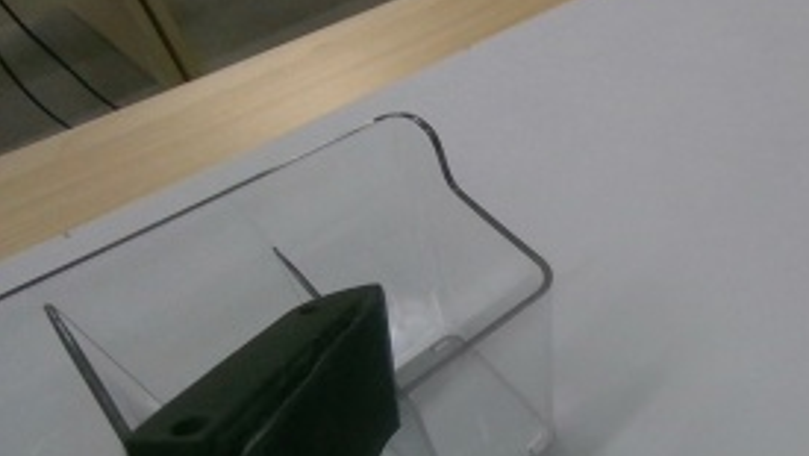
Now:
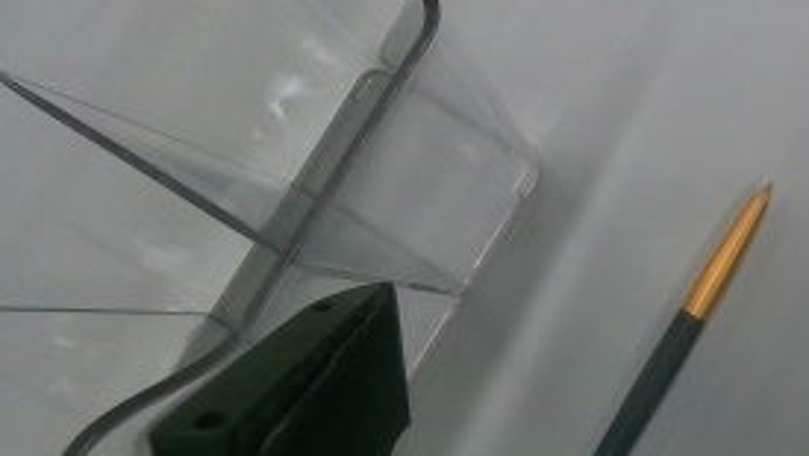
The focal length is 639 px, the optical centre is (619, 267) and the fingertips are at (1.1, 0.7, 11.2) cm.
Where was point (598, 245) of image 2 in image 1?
out of view
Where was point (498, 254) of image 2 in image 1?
out of view
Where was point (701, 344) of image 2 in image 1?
out of view
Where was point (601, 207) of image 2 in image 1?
out of view
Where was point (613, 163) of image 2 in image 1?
[608, 448]
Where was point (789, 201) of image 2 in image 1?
out of view
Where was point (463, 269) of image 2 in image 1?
out of view
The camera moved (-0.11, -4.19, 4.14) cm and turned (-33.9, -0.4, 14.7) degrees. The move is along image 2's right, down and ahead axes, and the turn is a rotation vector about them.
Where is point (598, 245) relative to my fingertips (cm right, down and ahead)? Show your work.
In image 1: out of view, so can't triangulate
Estimated depth ≈ 17.1 cm
Right of the camera = (x - centre x) * depth / focal length = (598 - 619) * 17.1 / 639 = -0.6 cm
Down from the camera = (y - centre y) * depth / focal length = (245 - 267) * 17.1 / 639 = -0.6 cm
From the fingertips = (right, down, depth) - fingertips = (-0.6, -0.6, 17.1) - (1.1, 0.7, 11.2) = (-1.7, -1.3, 5.9) cm
Between the fingers? no
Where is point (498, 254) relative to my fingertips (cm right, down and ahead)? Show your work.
In image 1: out of view, so can't triangulate
Estimated depth ≈ 17.1 cm
Right of the camera = (x - centre x) * depth / focal length = (498 - 619) * 17.1 / 639 = -3.2 cm
Down from the camera = (y - centre y) * depth / focal length = (254 - 267) * 17.1 / 639 = -0.3 cm
From the fingertips = (right, down, depth) - fingertips = (-3.2, -0.3, 17.1) - (1.1, 0.7, 11.2) = (-4.3, -1.0, 5.9) cm
Between the fingers? no
